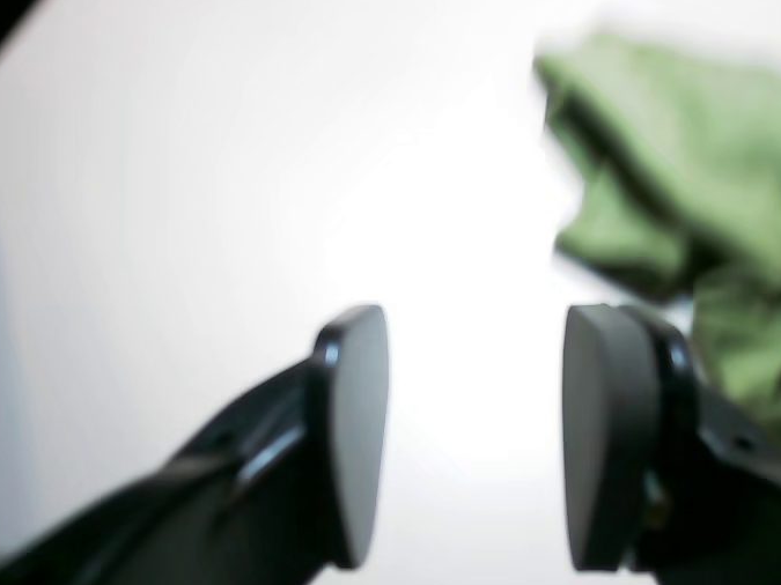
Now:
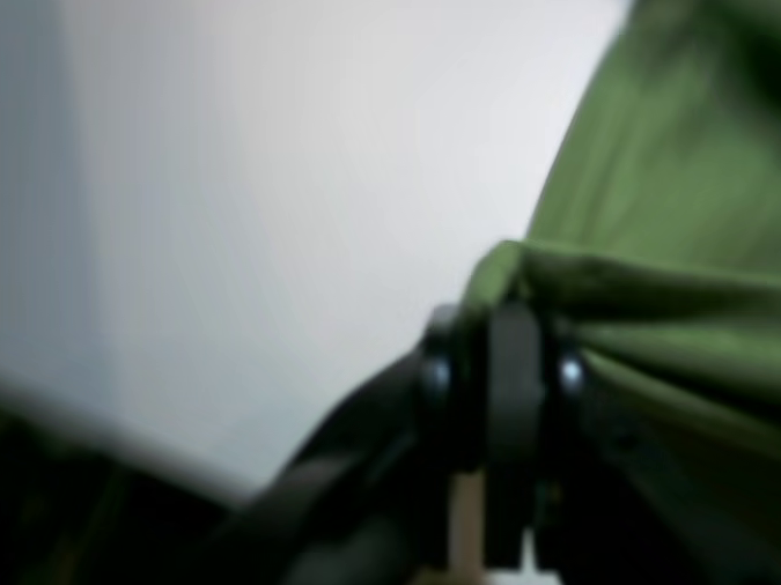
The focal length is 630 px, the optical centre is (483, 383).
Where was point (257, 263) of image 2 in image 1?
[124, 437]
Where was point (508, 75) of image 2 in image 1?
[276, 308]
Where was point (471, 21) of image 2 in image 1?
[253, 281]
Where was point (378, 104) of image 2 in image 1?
[198, 334]
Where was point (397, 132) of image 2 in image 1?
[210, 349]
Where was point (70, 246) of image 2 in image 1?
out of view
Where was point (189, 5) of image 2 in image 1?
[74, 290]
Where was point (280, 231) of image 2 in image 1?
[138, 417]
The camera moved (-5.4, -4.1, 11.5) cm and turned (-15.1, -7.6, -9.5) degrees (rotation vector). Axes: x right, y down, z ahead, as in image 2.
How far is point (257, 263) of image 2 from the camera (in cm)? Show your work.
In image 1: (124, 437)
Lens distortion: small
With the camera's turn undone = (124, 437) rotated by (15.1, 7.6, 9.5) degrees = (230, 221)
Parallax in y = 221 - 263 = -42 px
Pixels from centre = 221 - 383 = -162 px
Depth = (focal length × move down - pixels from centre × move ahead) / parallax = (630 × (-4.1) - (-162) × 11.5) / (-42) = (-2583 - (-1863)) / (-42) = -720 / (-42) = 17.1 cm
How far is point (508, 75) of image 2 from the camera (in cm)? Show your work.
In image 1: (276, 308)
Lens distortion: small
With the camera's turn undone = (276, 308) rotated by (15.1, 7.6, 9.5) degrees = (383, 107)
Parallax in x = 383 - 508 = -125 px
Pixels from centre = 383 - 483 = -100 px
Depth = (focal length × move right - pixels from centre × move ahead) / parallax = (630 × (-5.4) - (-100) × 11.5) / (-125) = (-3402 - (-1150)) / (-125) = -2252 / (-125) = 18.0 cm
